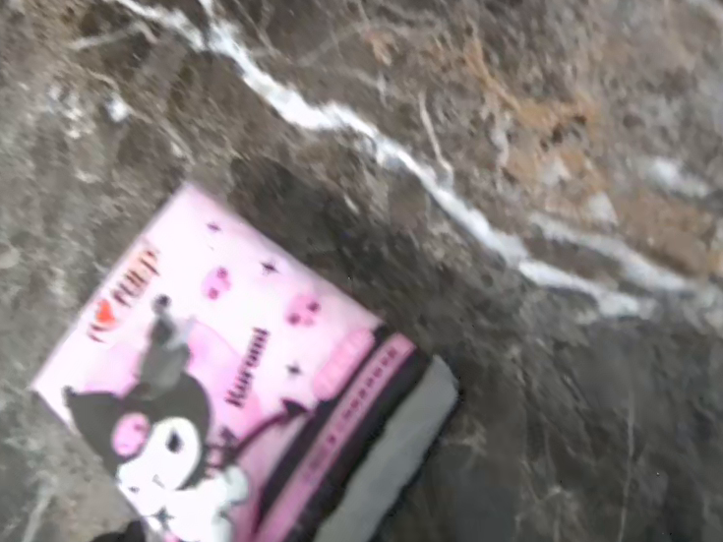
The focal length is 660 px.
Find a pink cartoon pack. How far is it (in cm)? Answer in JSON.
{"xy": [258, 411], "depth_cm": 11.9}
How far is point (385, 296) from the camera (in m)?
0.151
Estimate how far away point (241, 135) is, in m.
0.187
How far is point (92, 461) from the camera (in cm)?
16.3
